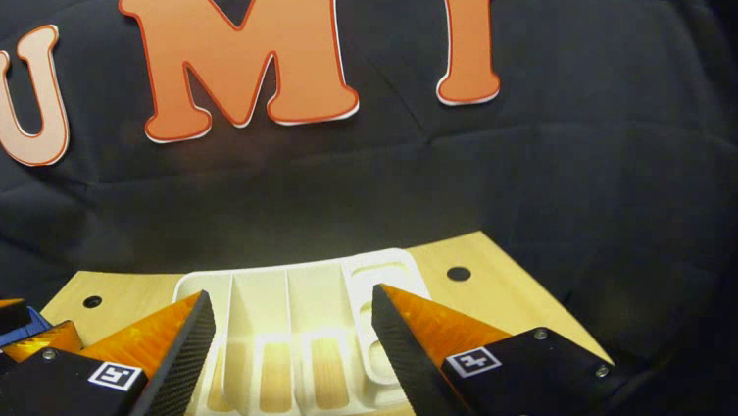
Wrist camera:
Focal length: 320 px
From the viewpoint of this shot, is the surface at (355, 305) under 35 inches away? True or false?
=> true
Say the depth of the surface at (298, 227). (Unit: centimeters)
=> About 57.4 centimeters.
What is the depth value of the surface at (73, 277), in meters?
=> Looks like 0.552 meters.
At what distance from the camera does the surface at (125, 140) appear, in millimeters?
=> Close to 397 millimeters.
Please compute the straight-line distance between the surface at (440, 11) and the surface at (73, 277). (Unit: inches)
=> Somewhere around 43.0 inches.
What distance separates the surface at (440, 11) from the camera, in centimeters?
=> Around 41.8 centimeters.
